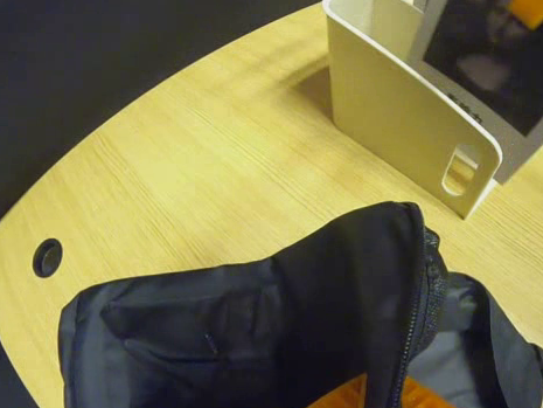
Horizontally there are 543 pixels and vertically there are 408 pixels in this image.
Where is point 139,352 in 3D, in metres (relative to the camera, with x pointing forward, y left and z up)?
(0.296, 0.126, -0.141)

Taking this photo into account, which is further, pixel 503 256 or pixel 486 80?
pixel 503 256

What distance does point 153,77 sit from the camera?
20.31 inches

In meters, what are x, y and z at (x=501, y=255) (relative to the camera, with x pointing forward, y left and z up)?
(0.337, -0.241, -0.060)

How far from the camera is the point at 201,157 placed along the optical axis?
0.455 meters

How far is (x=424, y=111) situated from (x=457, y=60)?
6.0 centimetres

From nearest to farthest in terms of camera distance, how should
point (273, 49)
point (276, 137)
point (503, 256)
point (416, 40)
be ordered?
1. point (416, 40)
2. point (503, 256)
3. point (276, 137)
4. point (273, 49)

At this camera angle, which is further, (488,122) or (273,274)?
(273,274)

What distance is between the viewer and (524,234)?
0.344 meters

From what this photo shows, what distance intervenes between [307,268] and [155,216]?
8.13 inches

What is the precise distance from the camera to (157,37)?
456 mm

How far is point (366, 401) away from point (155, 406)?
0.253 metres

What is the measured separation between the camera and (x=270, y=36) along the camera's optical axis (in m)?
0.554

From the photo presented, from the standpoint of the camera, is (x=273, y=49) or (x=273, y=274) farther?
(x=273, y=49)

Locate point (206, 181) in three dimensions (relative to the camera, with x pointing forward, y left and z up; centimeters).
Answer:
(43.6, 7.8, 3.0)

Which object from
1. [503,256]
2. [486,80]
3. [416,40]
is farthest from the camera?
[503,256]

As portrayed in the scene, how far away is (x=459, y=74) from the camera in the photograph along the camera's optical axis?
0.272m

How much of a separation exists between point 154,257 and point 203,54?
35.7 centimetres

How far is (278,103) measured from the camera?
1.577 feet

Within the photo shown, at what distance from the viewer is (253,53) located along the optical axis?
0.539 m

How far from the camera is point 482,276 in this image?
0.330m

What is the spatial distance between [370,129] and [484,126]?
131 mm

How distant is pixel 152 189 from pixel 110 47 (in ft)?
0.727
